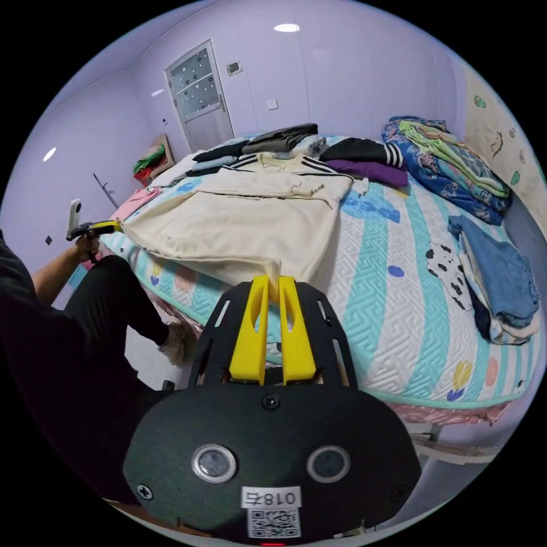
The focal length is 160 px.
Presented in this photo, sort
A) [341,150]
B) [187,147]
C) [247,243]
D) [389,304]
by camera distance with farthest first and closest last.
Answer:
1. [187,147]
2. [341,150]
3. [247,243]
4. [389,304]

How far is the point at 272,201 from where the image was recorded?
41.3 centimetres

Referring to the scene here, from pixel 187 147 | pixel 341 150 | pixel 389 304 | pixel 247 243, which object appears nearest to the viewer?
pixel 389 304

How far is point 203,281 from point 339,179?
20.40 inches

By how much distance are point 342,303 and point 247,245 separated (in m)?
0.209

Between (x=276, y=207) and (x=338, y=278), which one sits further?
(x=276, y=207)

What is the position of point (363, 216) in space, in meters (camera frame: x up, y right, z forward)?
(0.163, 0.238, 0.363)

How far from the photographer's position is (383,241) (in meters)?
0.308

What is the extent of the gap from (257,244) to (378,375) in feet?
1.017

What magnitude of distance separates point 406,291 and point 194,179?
1.005 meters

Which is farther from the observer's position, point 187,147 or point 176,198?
point 187,147

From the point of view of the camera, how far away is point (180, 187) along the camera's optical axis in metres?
0.682

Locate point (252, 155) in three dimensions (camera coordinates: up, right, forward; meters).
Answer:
(0.563, -0.089, 0.609)

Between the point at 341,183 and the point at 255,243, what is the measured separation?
368 mm

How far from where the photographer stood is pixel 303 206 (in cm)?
38.3

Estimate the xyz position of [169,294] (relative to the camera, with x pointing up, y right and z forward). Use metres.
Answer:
(-0.039, -0.253, 0.351)

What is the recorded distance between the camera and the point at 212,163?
2.264ft

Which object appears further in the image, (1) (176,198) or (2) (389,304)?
(1) (176,198)

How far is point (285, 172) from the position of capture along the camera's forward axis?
0.561 metres

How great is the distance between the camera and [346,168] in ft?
1.558

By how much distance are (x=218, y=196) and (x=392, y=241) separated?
536 mm

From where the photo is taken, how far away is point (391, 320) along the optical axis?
212 millimetres

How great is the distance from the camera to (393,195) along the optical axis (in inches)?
16.29
